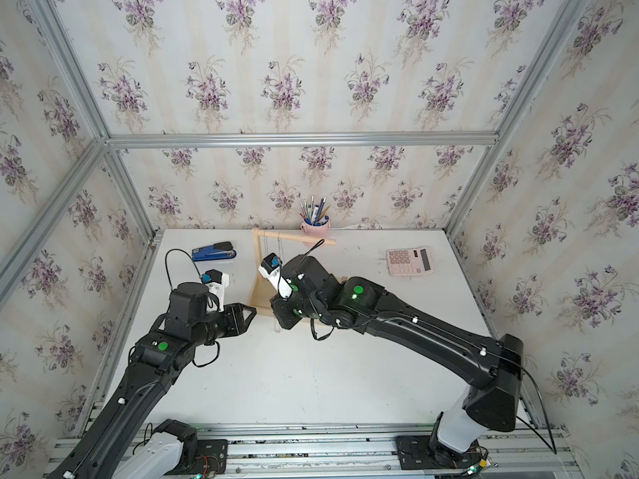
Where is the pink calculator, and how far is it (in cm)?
(401, 262), 111.6 cm
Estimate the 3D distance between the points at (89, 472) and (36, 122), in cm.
75.4
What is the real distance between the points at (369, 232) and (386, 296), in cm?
79.3
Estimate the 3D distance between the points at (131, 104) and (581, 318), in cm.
128.2
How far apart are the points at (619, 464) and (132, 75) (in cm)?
144.5
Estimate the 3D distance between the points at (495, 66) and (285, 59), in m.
0.559
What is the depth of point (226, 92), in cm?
89.0
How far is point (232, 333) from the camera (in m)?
0.655
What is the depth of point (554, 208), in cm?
80.9
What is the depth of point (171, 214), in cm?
119.9
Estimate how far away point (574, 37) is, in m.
0.743
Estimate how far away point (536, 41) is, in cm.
79.5
